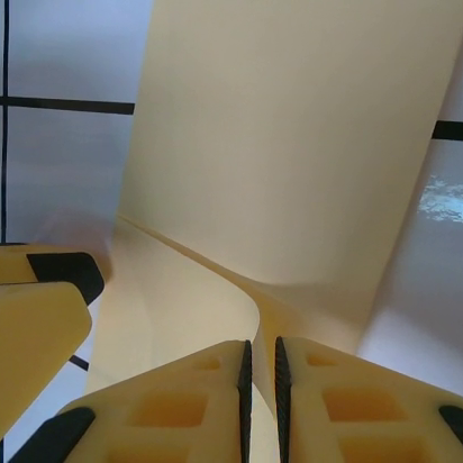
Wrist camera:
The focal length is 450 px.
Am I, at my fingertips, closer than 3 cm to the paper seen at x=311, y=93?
no
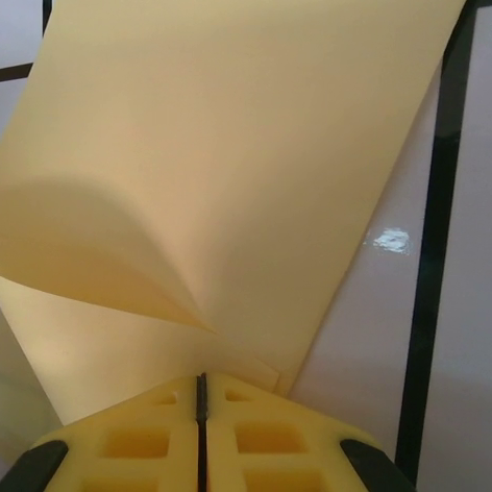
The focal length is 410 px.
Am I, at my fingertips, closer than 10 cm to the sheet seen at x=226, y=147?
yes
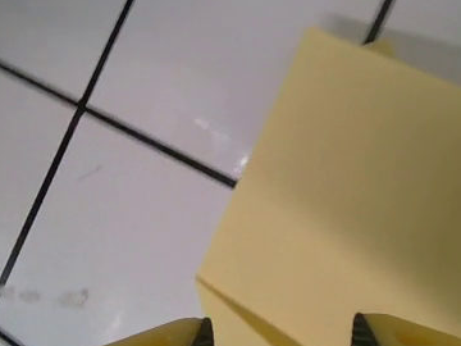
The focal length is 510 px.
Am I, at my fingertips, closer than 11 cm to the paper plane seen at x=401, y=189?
yes
